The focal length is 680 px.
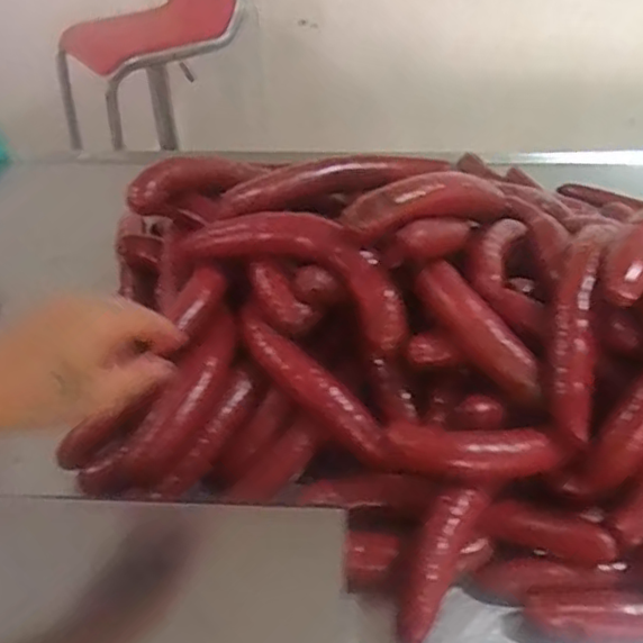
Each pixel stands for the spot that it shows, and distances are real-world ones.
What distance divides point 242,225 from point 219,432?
19.1cm

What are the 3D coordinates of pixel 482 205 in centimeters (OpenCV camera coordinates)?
(15.7, -11.3, 66.2)

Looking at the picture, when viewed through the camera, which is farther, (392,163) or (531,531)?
(392,163)

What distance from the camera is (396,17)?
2.205 metres

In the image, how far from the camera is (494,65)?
7.433 ft

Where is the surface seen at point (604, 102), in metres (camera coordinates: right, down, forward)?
(0.960, -0.741, 2.320)

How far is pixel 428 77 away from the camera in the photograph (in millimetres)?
2303

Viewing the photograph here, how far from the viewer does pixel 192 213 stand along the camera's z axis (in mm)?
741

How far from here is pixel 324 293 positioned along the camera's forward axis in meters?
0.623

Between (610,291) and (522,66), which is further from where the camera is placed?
(522,66)

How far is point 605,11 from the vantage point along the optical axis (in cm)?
216.1

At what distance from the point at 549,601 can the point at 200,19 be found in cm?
185.0

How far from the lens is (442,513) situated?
1.677 feet

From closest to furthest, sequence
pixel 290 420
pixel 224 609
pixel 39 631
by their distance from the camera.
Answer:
pixel 39 631 → pixel 224 609 → pixel 290 420

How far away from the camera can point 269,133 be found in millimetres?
2371

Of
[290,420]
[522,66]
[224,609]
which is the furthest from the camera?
[522,66]

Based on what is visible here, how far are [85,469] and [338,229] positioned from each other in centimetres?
31.3

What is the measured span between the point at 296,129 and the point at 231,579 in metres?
2.010

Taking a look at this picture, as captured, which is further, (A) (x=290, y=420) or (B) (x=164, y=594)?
(A) (x=290, y=420)

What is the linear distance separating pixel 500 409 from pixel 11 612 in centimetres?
41.1

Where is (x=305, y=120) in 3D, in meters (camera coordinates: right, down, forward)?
(-0.056, -0.692, 2.364)

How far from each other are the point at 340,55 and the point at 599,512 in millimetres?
2017

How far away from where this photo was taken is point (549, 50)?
2.230m
